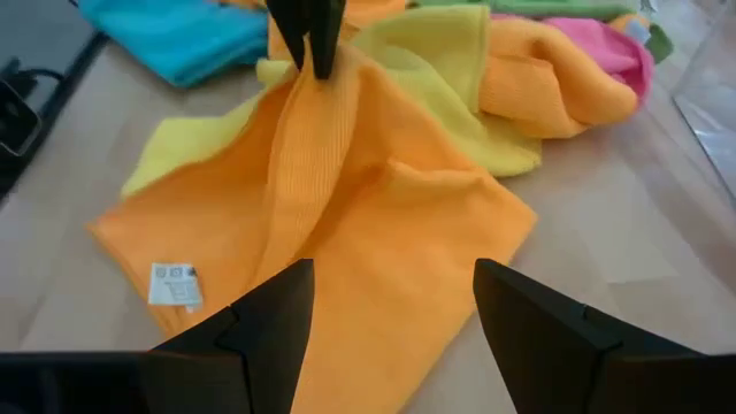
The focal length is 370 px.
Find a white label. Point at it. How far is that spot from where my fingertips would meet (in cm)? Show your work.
Where the fingertips would meet: at (401, 272), depth ~ 10.9 cm
White label: at (174, 285), depth ~ 19.8 cm
Ahead = object depth - fingertip depth = 19.8 - 10.9 = 8.9 cm
Right of the fingertips ~ -11.3 cm
Down from the fingertips ~ 2.2 cm
Total distance = sqrt(ahead**2 + right**2 + down**2) = sqrt(8.9**2 + (-11.3)**2 + 2.2**2) = 14.6 cm
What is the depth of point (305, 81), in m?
0.201
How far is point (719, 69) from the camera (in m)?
0.353
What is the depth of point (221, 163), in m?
0.237
